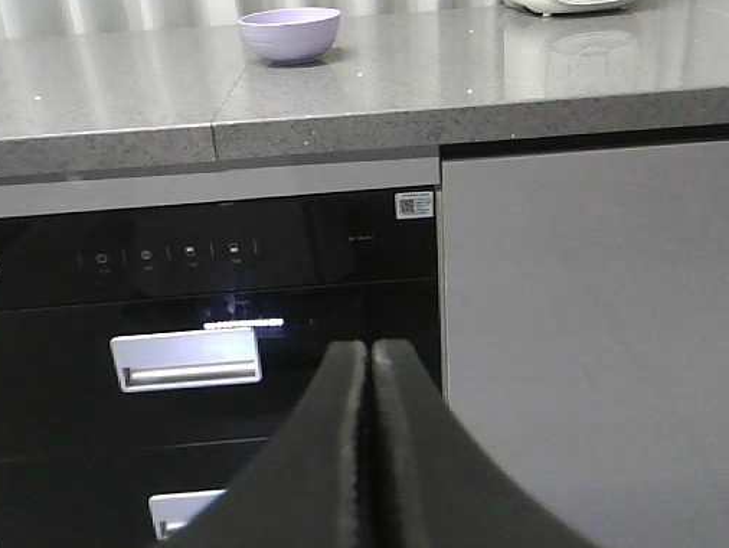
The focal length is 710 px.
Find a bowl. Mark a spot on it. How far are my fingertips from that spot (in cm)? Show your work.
Where the fingertips would meet: pixel (372, 393), depth ≈ 12.0 cm
Bowl: pixel (290, 36), depth ≈ 87.5 cm
Forward = object depth − fingertip depth = 87.5 − 12.0 = 75.5 cm
Right of the fingertips ≈ -9.9 cm
Down from the fingertips ≈ -24.7 cm
Straight-line distance = √(forward² + right² + down²) = √(75.5² + (-9.9)² + (-24.7)²) = 80.1 cm
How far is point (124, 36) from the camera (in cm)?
121.3
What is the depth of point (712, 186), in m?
0.747
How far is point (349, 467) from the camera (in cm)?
7.7
